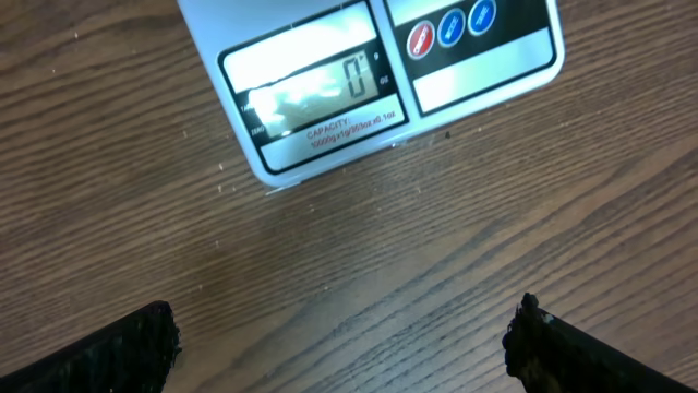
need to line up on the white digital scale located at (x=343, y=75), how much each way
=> Roughly 0.3 centimetres to the left and 5.2 centimetres up.
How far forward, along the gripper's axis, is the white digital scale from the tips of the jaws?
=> 8.9 centimetres from the fingertips.
